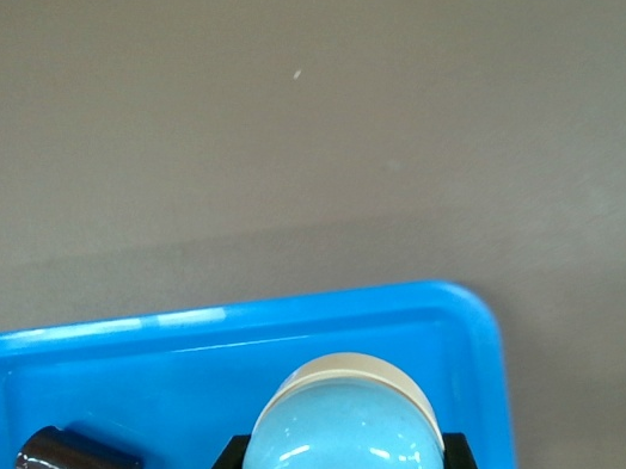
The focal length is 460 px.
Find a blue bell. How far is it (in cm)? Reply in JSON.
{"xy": [345, 463], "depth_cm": 11.5}
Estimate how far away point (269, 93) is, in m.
0.283
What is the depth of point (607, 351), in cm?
27.0
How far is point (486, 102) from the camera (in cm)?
27.5
